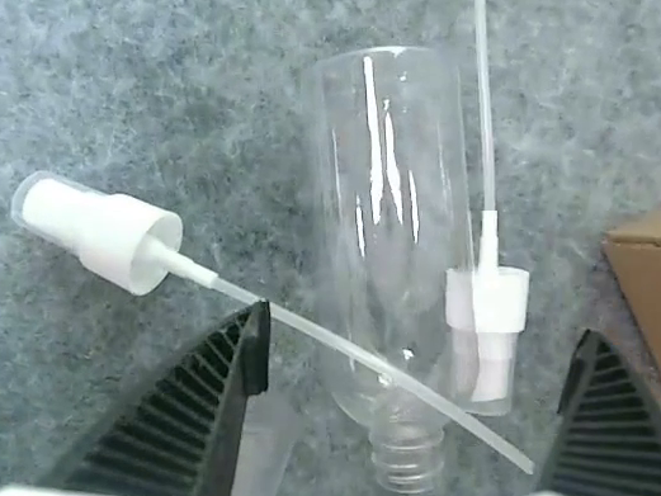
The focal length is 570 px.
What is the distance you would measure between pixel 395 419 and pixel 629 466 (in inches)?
3.70

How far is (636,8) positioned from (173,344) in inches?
7.03

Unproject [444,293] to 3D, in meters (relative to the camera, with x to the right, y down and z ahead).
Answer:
(0.035, 0.014, 0.174)

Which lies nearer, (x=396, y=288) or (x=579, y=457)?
(x=579, y=457)

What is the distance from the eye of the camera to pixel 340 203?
0.559 feet

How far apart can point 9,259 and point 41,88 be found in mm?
50

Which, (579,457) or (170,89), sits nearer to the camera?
(579,457)

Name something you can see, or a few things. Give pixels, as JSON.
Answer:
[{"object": "clear uncapped bottle", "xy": [400, 245]}]

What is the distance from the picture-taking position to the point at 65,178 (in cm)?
16.4

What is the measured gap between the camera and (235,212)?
169mm

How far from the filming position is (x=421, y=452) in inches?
6.95

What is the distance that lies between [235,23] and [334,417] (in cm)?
12.2

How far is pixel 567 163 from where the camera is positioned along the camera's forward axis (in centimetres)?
17.9

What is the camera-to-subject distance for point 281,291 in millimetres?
171

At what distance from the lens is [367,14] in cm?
17.3

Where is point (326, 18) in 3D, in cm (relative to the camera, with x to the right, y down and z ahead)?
(-0.1, -7.0, 17.2)

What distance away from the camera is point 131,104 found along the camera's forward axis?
0.166 metres
